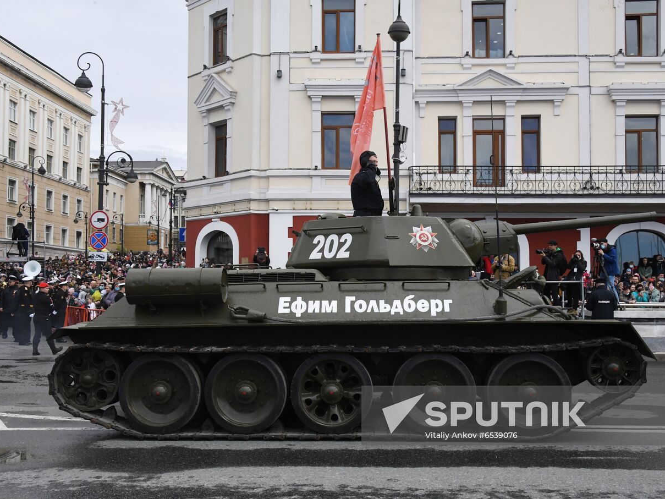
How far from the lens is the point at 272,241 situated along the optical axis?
23.7m

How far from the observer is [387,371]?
8.94m

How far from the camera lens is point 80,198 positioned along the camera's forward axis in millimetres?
64601

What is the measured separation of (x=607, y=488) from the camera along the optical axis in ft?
21.2

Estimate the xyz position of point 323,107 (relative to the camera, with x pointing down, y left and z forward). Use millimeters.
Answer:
(-4459, 275, 23735)

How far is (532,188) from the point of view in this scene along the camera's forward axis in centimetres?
2358

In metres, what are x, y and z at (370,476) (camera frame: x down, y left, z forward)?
(2.06, -0.35, 6.89)

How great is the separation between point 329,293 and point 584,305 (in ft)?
26.9

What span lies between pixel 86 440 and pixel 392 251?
4217mm

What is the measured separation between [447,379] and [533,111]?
55.9 feet

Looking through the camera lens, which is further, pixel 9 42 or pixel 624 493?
pixel 9 42

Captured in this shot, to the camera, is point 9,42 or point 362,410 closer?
point 362,410

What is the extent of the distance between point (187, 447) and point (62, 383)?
5.61 ft

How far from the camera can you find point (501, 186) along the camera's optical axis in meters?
23.4

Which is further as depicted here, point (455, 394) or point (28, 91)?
point (28, 91)

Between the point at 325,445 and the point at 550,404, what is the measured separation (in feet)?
8.48

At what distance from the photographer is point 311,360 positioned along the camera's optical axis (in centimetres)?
860

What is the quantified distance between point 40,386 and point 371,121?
32.0 feet

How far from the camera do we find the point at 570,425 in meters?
8.41

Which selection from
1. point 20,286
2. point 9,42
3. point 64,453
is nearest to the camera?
point 64,453

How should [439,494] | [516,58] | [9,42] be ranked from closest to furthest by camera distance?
[439,494]
[516,58]
[9,42]

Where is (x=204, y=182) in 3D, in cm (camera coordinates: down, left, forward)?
(-226, 432, 2554)

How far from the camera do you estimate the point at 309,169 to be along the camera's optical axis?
926 inches
